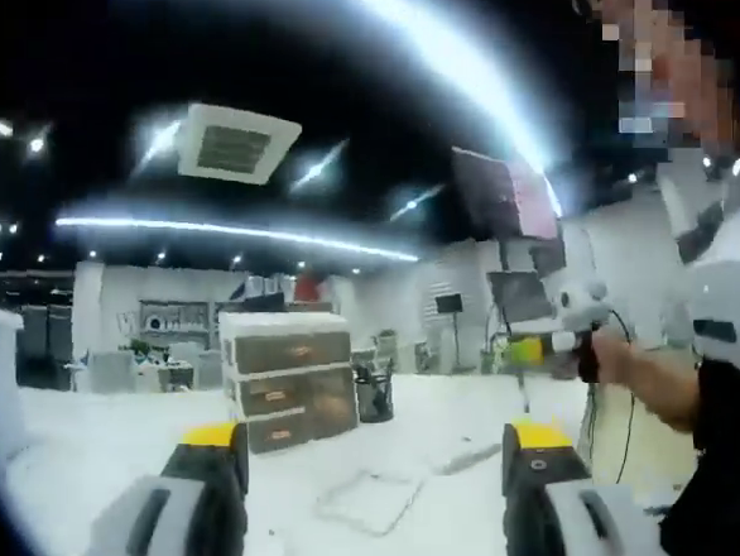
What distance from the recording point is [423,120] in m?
2.179

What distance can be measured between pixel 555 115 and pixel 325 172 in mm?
2595

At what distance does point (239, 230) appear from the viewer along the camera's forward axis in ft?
11.635

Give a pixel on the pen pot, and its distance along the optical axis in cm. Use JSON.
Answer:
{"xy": [374, 397], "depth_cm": 54.7}

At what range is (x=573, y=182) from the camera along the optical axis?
109.14 inches

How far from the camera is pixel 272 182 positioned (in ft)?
9.402

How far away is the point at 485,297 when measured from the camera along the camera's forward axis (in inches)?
189.76

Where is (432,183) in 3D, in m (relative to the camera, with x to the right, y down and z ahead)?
(0.809, -1.244, 3.276)

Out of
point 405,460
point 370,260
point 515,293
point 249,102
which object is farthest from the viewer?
point 370,260

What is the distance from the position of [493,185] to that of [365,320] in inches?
211.05

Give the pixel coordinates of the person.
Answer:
[724, 358]

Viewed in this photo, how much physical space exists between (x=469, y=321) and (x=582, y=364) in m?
4.968

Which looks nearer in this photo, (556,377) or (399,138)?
(556,377)

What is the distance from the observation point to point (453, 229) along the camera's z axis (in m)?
4.744

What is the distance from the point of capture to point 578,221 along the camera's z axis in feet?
10.910

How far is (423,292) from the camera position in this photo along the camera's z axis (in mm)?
5510

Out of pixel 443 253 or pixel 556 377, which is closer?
pixel 556 377

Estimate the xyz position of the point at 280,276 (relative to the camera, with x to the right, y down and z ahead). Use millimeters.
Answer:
(-1889, -58, 5436)

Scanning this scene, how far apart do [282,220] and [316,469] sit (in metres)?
3.844

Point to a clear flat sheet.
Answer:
[370, 499]
